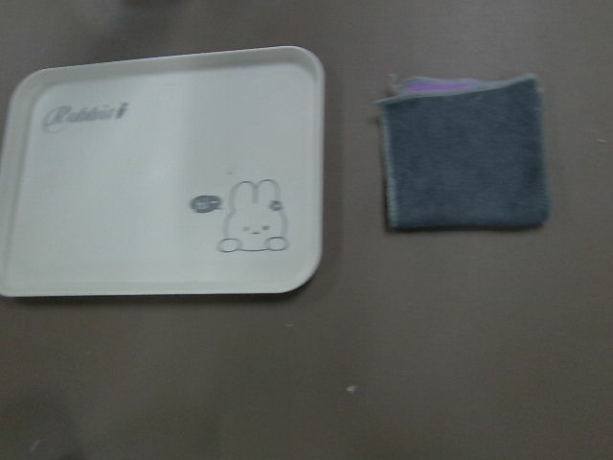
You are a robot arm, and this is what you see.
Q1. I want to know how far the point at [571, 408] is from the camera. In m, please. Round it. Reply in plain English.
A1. It's 0.32 metres away.

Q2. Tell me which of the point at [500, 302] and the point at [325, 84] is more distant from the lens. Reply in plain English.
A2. That's the point at [325, 84].

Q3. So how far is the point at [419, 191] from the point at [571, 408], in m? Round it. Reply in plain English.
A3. The distance is about 0.19 metres.

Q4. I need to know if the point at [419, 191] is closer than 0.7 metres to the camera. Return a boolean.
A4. true

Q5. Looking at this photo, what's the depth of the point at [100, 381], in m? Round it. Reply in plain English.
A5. It's roughly 0.37 metres from the lens.

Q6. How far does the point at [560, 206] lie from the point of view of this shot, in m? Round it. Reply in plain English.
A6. I'd say 0.35 metres.

